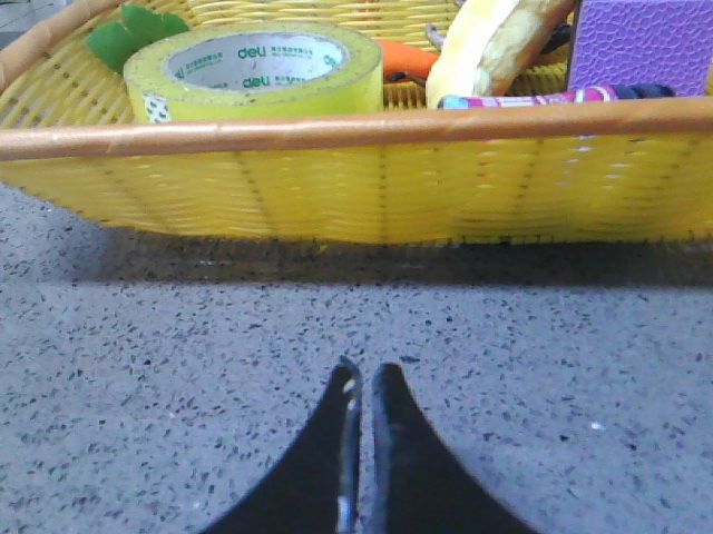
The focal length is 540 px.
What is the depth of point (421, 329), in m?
0.188
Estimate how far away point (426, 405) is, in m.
0.164
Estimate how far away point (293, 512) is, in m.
0.066
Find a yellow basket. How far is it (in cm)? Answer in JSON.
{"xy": [335, 179], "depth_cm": 17.5}
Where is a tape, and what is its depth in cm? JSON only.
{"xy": [254, 69], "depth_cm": 28.9}
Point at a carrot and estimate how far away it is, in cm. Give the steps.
Pixel: (407, 61)
Endpoints: (405, 80), (407, 45)
Size in the image = sqrt((407 - 405)^2 + (80 - 45)^2) = 35 px
True size: about 2.0 cm
Depth = focal length * true size / size in the image = 540 * 2.0 / 35 = 30.9 cm
